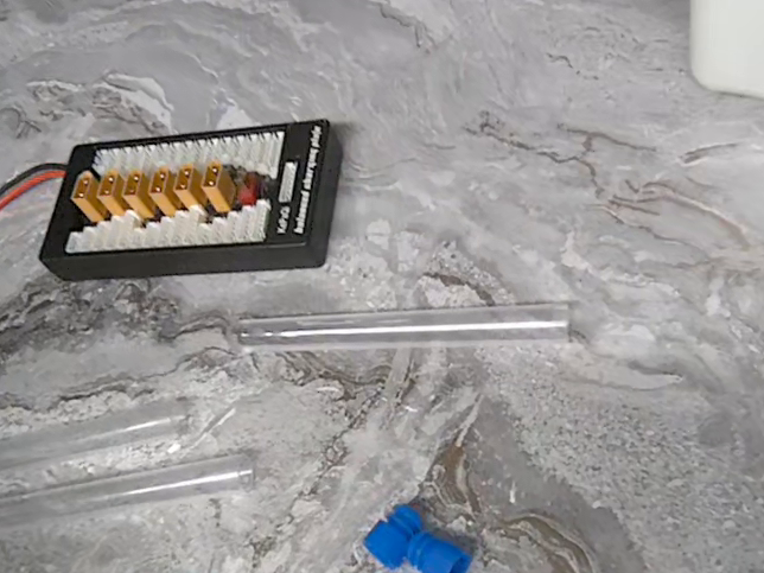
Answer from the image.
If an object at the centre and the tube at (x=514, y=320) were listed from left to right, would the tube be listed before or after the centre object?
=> after
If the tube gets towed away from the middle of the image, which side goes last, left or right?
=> left
